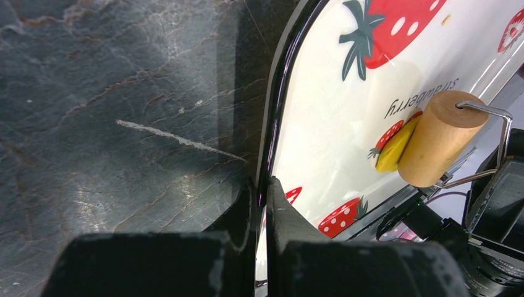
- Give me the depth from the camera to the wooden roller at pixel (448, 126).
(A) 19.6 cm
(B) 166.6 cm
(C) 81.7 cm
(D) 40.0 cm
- (A) 19.6 cm
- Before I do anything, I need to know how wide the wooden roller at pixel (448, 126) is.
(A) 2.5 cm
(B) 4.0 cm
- (B) 4.0 cm
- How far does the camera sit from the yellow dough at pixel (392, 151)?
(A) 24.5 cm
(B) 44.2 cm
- (A) 24.5 cm
